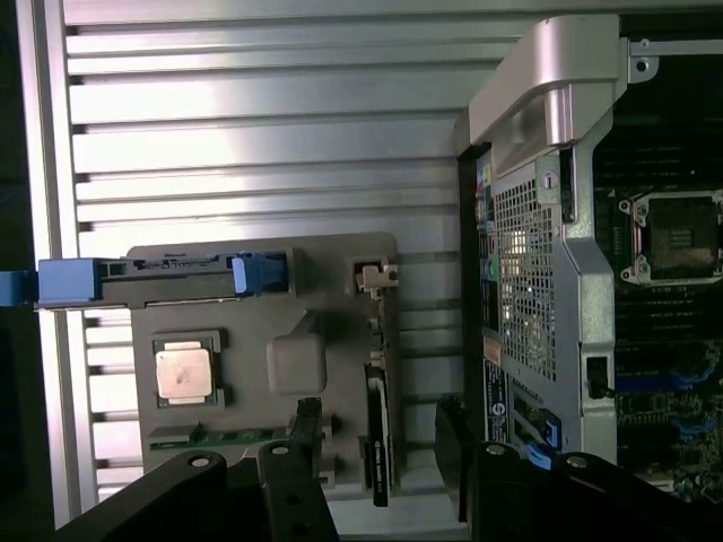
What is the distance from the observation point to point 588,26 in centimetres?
20.1

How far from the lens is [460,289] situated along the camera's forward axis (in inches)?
14.66

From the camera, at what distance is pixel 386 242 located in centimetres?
36.7

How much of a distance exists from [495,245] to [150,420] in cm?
30.6

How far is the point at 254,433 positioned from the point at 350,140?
0.251 metres

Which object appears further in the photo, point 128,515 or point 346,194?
point 346,194

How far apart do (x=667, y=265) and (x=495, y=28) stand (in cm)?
23.9

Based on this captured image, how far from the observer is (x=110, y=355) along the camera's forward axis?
1.207 ft

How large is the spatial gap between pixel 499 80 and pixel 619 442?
302 millimetres

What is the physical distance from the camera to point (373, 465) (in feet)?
0.977

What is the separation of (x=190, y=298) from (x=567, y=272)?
18.3 centimetres

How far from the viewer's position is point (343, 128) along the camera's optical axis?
0.366 metres

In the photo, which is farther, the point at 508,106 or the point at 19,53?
the point at 19,53

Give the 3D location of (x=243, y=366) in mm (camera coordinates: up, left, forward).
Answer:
(-74, 96, 363)

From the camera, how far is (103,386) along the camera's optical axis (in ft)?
1.209

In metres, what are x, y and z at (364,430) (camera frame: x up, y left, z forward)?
(-0.129, -0.003, 0.370)

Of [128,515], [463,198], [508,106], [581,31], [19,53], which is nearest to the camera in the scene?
[128,515]

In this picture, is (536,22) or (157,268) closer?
(157,268)

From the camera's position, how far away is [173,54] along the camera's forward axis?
1.186ft

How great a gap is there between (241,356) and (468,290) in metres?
0.192

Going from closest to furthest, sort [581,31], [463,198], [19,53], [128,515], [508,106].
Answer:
[128,515]
[581,31]
[508,106]
[463,198]
[19,53]

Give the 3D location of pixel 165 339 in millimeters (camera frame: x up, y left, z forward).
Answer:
(-50, 155, 352)

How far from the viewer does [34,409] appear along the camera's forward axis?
3.905 feet
